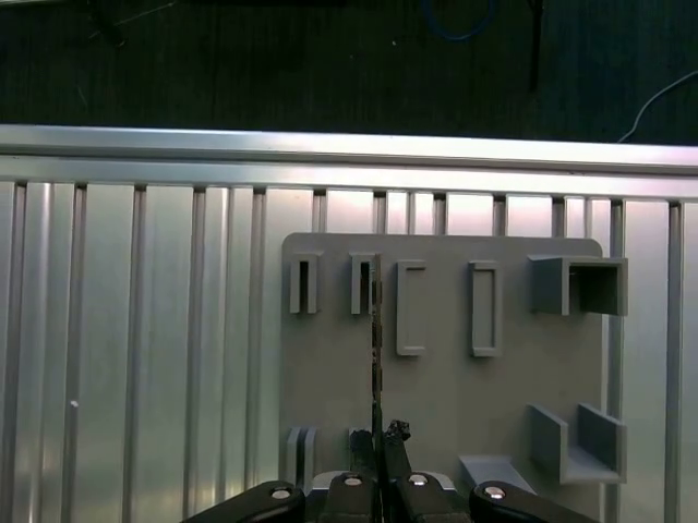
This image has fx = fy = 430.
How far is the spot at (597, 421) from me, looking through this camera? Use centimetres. 25.7cm.
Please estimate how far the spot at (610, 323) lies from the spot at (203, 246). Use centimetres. 27.4cm.
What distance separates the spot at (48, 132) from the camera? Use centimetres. 28.2cm.
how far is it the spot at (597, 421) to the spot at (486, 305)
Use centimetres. 9.4cm.
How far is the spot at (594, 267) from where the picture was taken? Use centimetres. 25.6cm.
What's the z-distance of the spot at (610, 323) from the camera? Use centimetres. 28.5cm.
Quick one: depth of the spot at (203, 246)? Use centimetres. 28.4cm.
